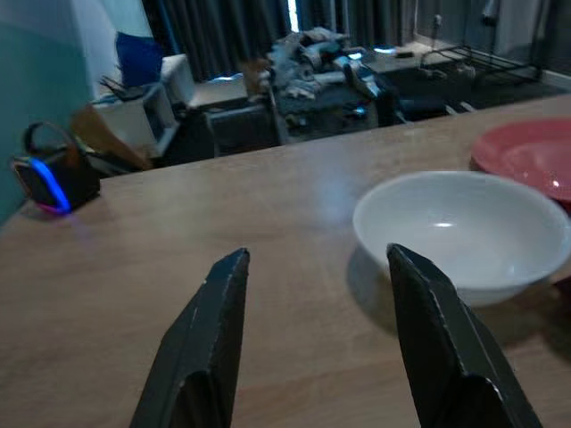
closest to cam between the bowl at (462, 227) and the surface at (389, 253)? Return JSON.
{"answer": "surface at (389, 253)"}
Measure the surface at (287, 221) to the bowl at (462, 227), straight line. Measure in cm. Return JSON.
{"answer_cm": 17.4}
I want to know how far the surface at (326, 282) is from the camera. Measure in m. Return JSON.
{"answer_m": 0.317}
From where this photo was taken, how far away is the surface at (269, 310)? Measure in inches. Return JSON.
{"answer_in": 11.7}
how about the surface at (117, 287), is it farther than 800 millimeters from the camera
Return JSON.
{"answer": false}
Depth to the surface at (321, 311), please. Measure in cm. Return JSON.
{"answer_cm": 29.1}
